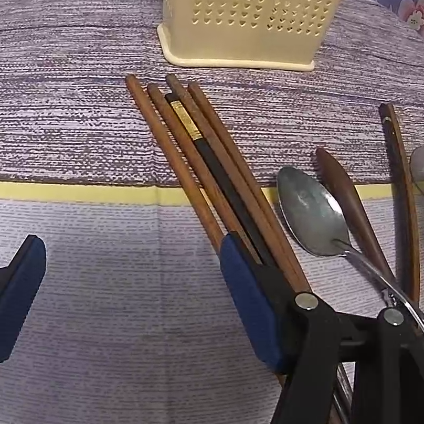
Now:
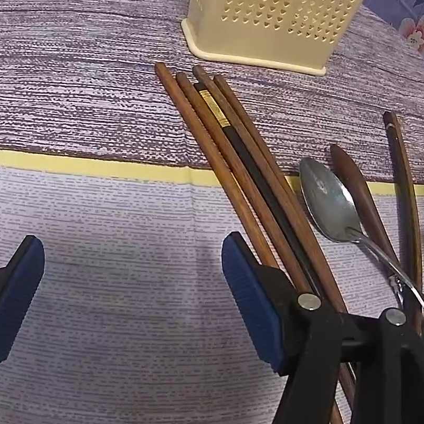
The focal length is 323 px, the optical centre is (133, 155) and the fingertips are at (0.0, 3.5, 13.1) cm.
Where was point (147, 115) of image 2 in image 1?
[115, 133]
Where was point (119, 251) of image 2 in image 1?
[82, 277]
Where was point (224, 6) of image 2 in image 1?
[193, 8]
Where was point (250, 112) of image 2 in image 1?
[226, 120]
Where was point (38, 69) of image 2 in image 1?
[9, 92]
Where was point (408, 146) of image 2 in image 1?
[407, 139]
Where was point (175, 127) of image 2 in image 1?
[144, 144]
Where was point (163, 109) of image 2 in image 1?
[132, 125]
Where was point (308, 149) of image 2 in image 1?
[291, 155]
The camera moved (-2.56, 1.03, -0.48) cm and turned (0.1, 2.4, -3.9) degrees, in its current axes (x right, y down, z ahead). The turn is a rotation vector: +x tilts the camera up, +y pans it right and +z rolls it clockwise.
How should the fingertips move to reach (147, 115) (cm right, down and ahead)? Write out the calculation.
Same point in image 1: (115, 133)
Lens distortion: small
Corrected for the turn = (115, 133) rotated by (-0.1, -2.4, 3.9) degrees = (103, 132)
Disparity in x = 103 - 147 = -44 px
Pixels from centre = 103 - 133 = -30 px
Depth = (focal length * move right - pixels from centre * move ahead) / disparity = (323 * (-2.56) - (-30) * (-0.48)) / (-44) = (-826.88 - 14.4) / (-44) = -841.28 / (-44) = 19.1 cm
Right of the camera = (x - centre x) * depth / focal length = (147 - 133) * 19.1 / 323 = 0.8 cm
Down from the camera = (y - centre y) * depth / focal length = (115 - 155) * 19.1 / 323 = -2.4 cm
From the fingertips = (right, down, depth) - fingertips = (0.8, -2.4, 19.1) - (0.0, 3.5, 13.1) = (0.8, -5.9, 6.0) cm
Between the fingers? no
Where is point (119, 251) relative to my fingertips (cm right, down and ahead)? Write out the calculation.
Same point in image 1: (82, 277)
Lens distortion: small
Corrected for the turn = (82, 277) rotated by (-0.1, -2.4, 3.9) degrees = (60, 274)
Disparity in x = 60 - 119 = -59 px
Pixels from centre = 60 - 133 = -73 px
Depth = (focal length * move right - pixels from centre * move ahead) / disparity = (323 * (-2.56) - (-73) * (-0.48)) / (-59) = (-826.88 - 35.04) / (-59) = -861.92 / (-59) = 14.6 cm
Right of the camera: about -0.7 cm
Down from the camera: about 4.5 cm
From the fingertips = (right, down, depth) - fingertips = (-0.7, 4.5, 14.6) - (0.0, 3.5, 13.1) = (-0.7, 1.0, 1.5) cm
Between the fingers? maybe
